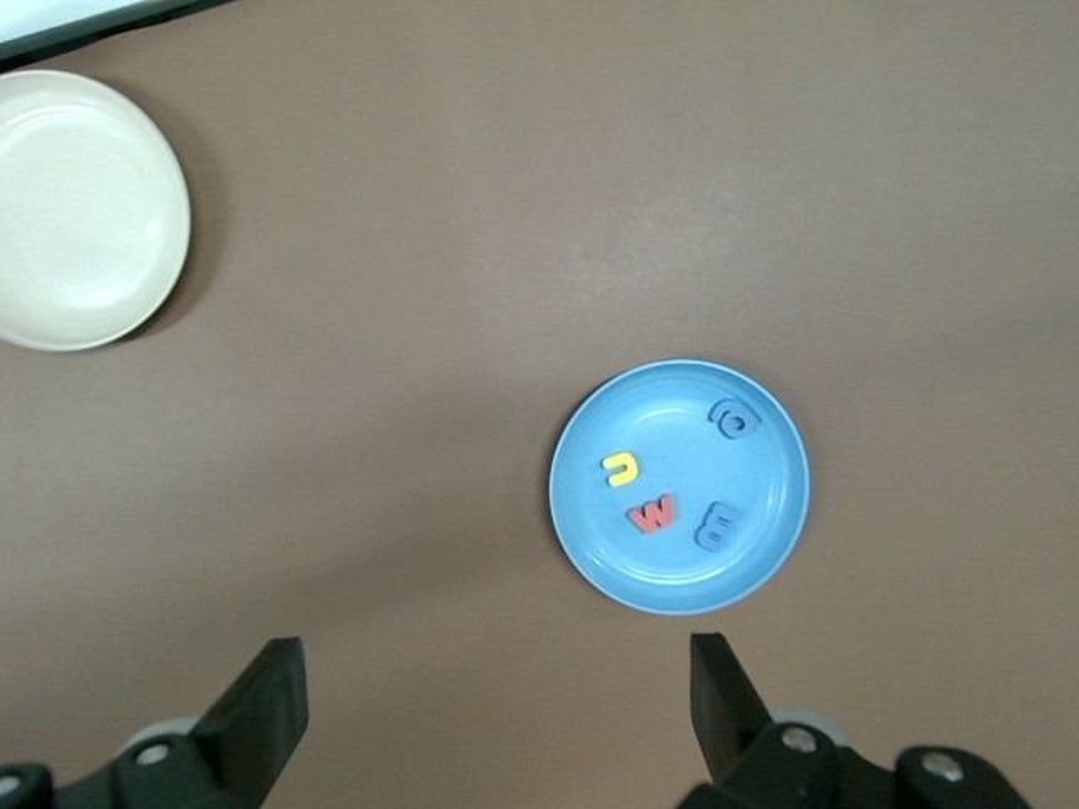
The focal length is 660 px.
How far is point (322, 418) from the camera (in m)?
0.516
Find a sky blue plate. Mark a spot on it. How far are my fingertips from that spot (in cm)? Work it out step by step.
Where the fingertips would meet: pixel (500, 644), depth ~ 16.4 cm
Sky blue plate: pixel (676, 535), depth ~ 52.1 cm
Forward = object depth - fingertip depth = 52.1 - 16.4 = 35.7 cm
Right of the fingertips ~ 11.7 cm
Down from the fingertips ~ 4.2 cm
Total distance = sqrt(forward**2 + right**2 + down**2) = sqrt(35.7**2 + 11.7**2 + 4.2**2) = 37.8 cm
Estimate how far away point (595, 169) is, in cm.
49.7
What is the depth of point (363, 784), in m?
0.548
